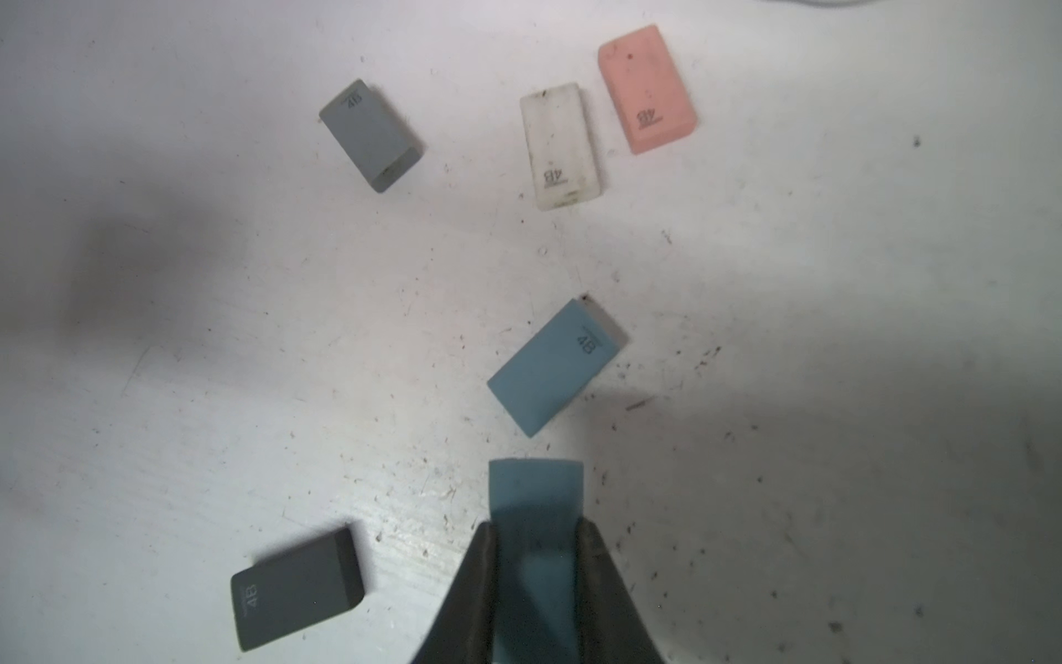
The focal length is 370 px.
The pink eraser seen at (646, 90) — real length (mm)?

46 mm

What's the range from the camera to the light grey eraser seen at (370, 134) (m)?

0.162 m

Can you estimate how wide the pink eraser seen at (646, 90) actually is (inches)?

1.1 in

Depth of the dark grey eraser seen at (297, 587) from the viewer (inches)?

5.3 in

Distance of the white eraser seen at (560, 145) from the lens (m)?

0.148 m

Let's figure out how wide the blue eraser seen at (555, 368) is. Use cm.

2.5 cm

